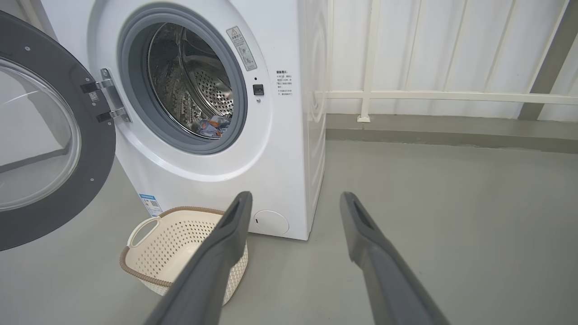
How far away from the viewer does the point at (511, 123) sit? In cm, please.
107.8
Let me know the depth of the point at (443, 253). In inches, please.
22.7
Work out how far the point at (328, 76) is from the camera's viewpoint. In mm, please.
1173
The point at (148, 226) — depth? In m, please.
0.623
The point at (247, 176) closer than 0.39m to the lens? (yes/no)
no
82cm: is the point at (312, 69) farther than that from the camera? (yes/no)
no
